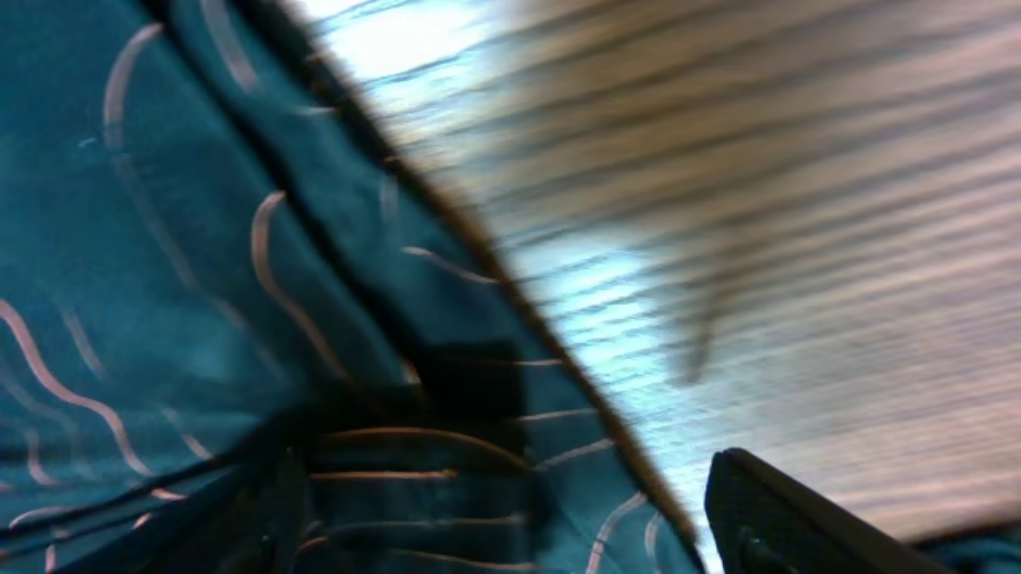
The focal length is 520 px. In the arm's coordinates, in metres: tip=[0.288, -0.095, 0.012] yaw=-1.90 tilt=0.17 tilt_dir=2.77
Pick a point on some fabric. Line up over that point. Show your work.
Fabric: pixel (295, 405)
Where the gripper would land: (504, 474)
Offset right in the picture ≈ -0.043 m
Offset up in the picture ≈ 0.002 m
Picture right, in the arm's axes = (cos(yaw), sin(yaw)) = (cos(-1.90), sin(-1.90)) = (-0.323, -0.946)
Picture up, in the arm's axes = (-sin(yaw), cos(yaw)) = (0.946, -0.323)
Move = offset right × picture right + offset up × picture up = -0.043 × (-0.323, -0.946) + 0.002 × (0.946, -0.323) = (0.016, 0.040) m
New position = tip + move = (0.288, -0.095) + (0.016, 0.040) = (0.304, -0.055) m
Length of the move = √(0.016² + 0.040²) = 0.043 m
Lined up before the move (within 0.02 m)? 0.043 ≥ 0.02, so no
